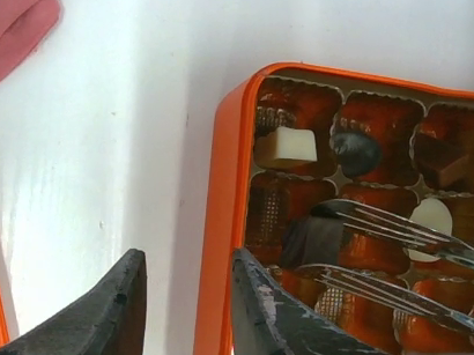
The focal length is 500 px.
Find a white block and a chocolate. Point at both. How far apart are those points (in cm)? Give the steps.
White block: pixel (286, 148), depth ~ 23.7 cm
Chocolate: pixel (439, 157), depth ~ 25.6 cm
Gap across the image ~ 8.3 cm
Depth gap = 25.6 - 23.7 = 1.9 cm
Distance = sqrt(gap across the image**2 + depth gap**2) = sqrt(8.3**2 + 1.9**2) = 8.5 cm
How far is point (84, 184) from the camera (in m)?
0.26
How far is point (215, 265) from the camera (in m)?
0.24
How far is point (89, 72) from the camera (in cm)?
25.6
